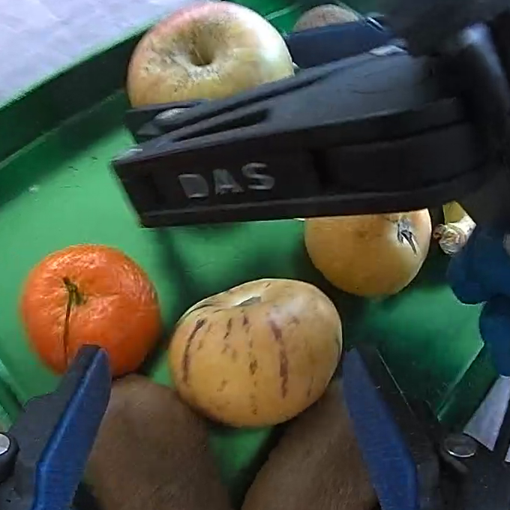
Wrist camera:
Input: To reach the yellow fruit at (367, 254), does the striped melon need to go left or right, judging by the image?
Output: right
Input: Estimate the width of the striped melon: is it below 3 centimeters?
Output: no
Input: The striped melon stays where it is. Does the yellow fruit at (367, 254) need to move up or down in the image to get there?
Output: down
